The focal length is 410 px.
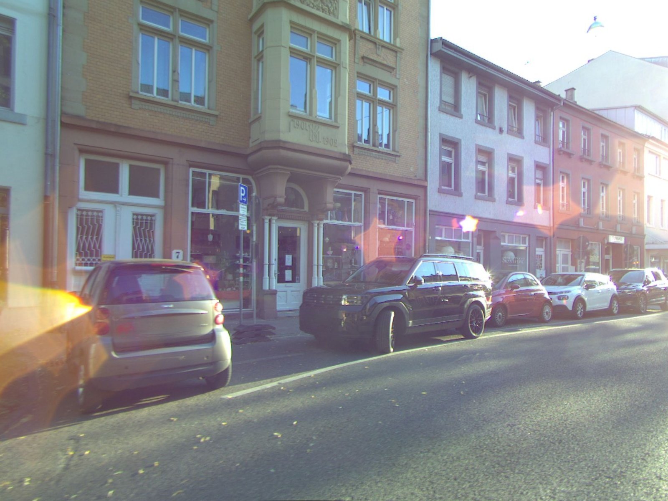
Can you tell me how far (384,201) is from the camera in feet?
49.7

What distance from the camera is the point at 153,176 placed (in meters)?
11.0

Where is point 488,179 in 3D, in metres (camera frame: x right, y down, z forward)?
(6.75, -2.99, 18.46)

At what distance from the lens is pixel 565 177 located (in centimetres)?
2270

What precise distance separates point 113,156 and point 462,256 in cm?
1372

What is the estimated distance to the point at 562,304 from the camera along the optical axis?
44.1ft

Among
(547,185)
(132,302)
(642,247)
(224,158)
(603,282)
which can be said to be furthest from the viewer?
(642,247)

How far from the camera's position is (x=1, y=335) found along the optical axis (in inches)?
313

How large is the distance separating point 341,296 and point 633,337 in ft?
22.0

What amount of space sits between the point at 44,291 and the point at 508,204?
712 inches

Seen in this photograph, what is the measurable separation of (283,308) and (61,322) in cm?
545

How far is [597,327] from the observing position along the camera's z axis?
417 inches

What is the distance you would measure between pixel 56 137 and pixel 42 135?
281mm

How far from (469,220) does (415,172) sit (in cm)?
370

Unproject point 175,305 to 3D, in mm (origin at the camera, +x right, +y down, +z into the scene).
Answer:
(-1770, 594, 4482)

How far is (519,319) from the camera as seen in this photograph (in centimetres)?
1231

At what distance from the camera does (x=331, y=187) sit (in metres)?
13.3

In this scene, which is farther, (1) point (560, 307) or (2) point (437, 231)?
(2) point (437, 231)

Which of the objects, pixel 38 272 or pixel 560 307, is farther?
pixel 560 307

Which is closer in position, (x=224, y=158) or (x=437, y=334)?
(x=437, y=334)

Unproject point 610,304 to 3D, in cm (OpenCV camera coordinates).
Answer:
(979, 186, 1518)

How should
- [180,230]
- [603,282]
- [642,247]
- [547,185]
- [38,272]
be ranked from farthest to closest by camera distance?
[642,247]
[547,185]
[603,282]
[180,230]
[38,272]

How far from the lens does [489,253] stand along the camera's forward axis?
1863 cm
